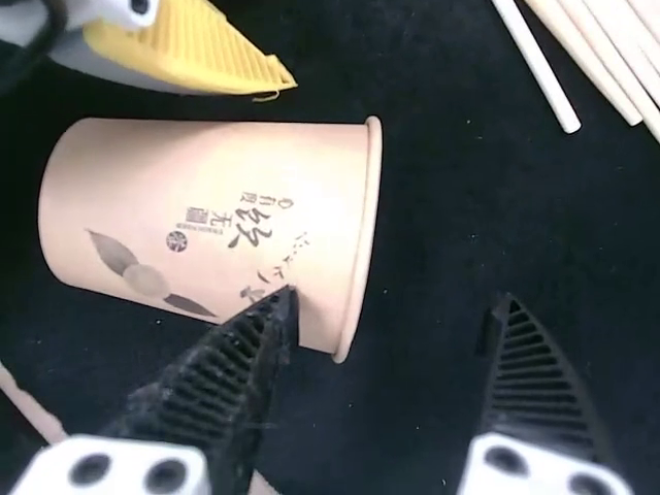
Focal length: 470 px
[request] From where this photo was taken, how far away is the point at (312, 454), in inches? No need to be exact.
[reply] ~8 inches
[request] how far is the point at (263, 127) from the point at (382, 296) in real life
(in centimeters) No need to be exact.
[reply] ~8 centimeters
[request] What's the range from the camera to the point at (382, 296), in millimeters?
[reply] ~188 millimeters
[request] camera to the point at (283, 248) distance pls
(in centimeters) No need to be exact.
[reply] ~13 centimeters
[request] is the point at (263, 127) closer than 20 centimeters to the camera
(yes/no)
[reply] yes
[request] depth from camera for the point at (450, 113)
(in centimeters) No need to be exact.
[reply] ~17 centimeters
